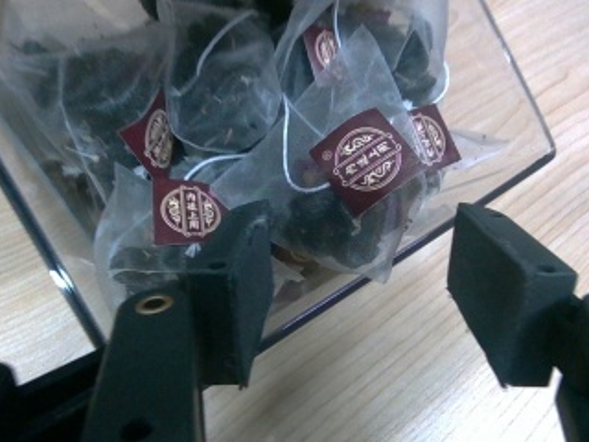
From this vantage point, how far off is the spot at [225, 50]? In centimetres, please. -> approximately 11.4 centimetres
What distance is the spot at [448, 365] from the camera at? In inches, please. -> approximately 6.0 inches
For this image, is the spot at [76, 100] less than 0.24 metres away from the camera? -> yes
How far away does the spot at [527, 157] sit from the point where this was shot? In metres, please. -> approximately 0.213 metres
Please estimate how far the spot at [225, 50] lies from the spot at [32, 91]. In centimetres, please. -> approximately 5.1 centimetres
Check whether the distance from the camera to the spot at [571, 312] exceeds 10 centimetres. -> no
